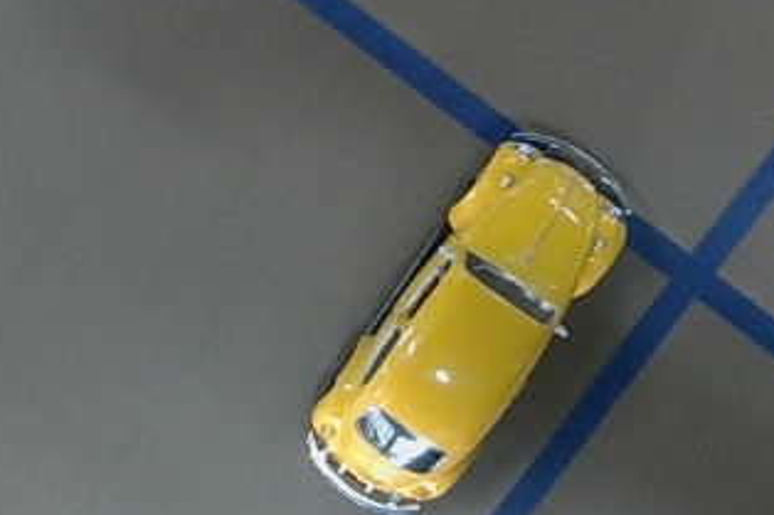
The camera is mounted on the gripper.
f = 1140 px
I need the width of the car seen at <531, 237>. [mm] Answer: 47 millimetres
